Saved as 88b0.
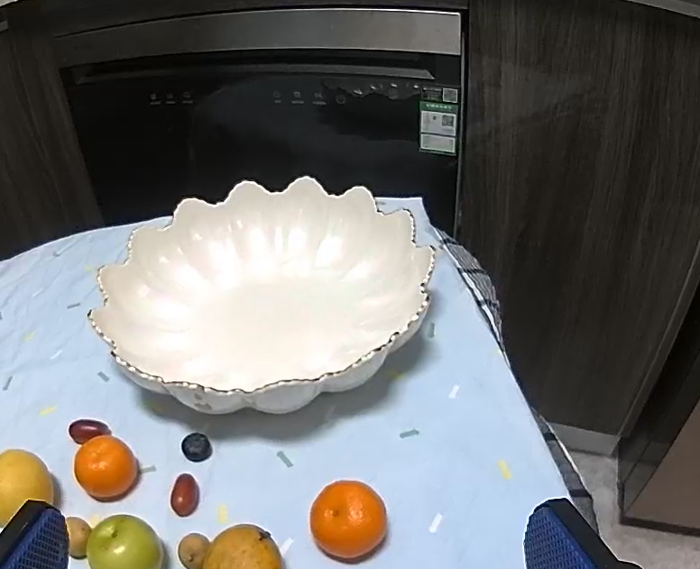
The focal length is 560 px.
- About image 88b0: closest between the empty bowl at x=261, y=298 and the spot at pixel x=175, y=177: the empty bowl at x=261, y=298
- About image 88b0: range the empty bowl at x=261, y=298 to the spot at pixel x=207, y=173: 33.9 centimetres
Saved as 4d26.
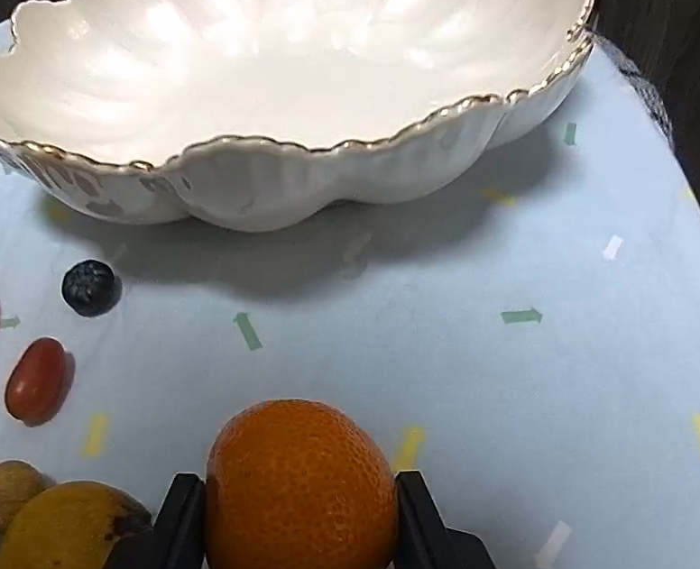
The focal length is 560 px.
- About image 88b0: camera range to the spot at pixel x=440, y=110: 61.9 centimetres
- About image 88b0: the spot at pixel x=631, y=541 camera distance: 77.9 centimetres
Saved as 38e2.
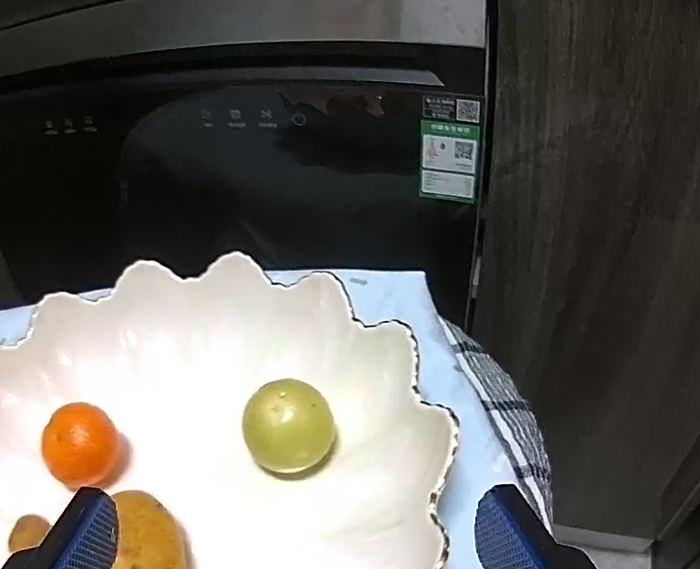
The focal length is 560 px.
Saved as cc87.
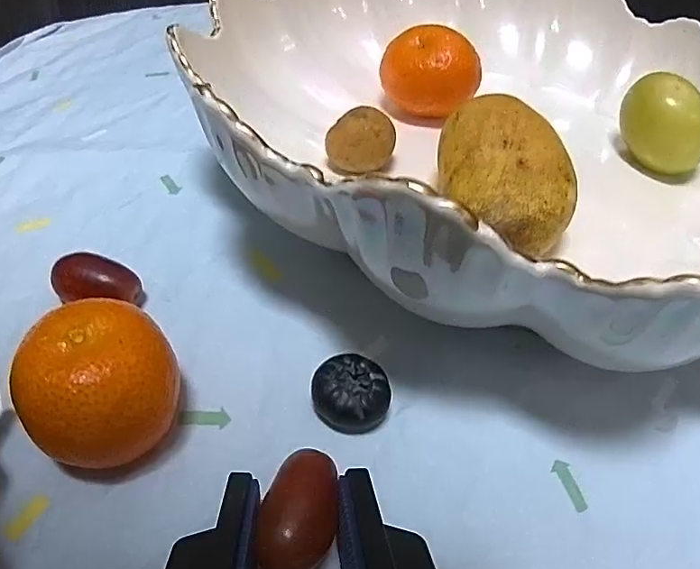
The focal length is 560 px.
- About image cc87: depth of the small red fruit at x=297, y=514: 11.1 centimetres
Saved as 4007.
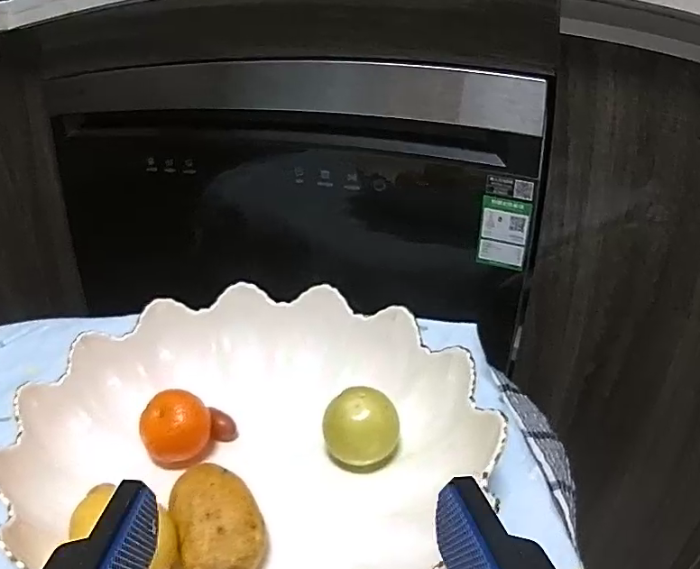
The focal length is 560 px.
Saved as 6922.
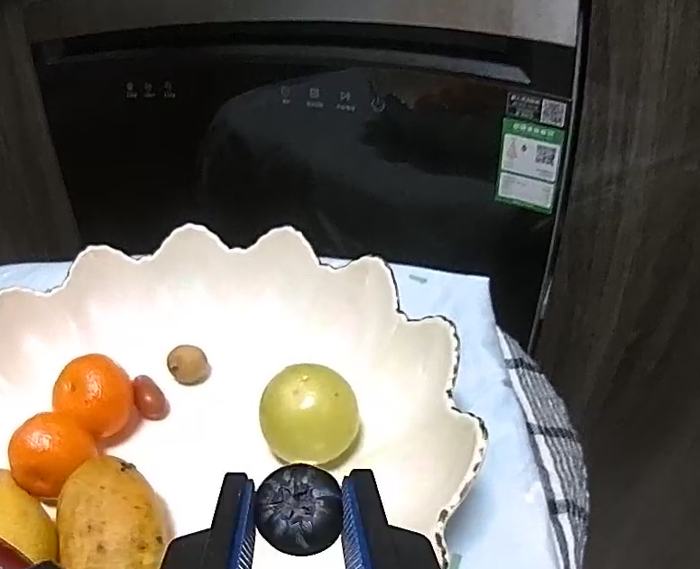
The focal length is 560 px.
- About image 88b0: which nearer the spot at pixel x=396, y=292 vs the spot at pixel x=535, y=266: the spot at pixel x=396, y=292
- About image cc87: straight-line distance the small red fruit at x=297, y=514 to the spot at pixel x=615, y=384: 10.8 centimetres
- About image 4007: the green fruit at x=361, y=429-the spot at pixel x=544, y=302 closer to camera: the green fruit at x=361, y=429
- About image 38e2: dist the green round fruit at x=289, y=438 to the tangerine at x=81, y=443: 11.1 centimetres
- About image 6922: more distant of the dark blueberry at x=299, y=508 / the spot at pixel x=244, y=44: the spot at pixel x=244, y=44
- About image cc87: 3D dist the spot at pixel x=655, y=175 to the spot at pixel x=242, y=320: 20.4 centimetres
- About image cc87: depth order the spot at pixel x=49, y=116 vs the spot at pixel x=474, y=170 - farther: the spot at pixel x=49, y=116
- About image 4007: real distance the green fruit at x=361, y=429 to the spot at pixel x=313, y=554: 7.8 centimetres
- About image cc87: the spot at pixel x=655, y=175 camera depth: 23.7 centimetres
